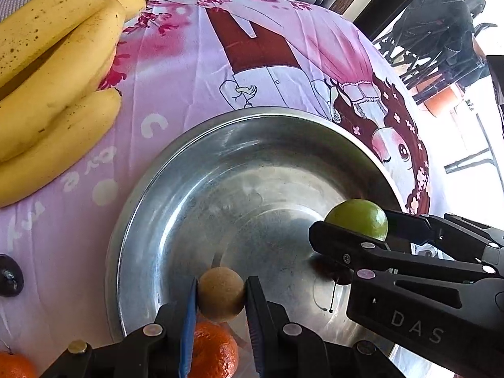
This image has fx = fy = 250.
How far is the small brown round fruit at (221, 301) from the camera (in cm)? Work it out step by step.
Physical size ≈ 2.6 cm
Edge pixels: (221, 266), (221, 321)
Apparent size = 321 − 266 = 55 px
Depth = focal length × physical size / apparent size = 250 × 2.6 / 55 = 11.8 cm
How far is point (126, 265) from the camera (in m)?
0.120
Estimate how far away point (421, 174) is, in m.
0.218
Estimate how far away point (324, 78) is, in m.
0.212
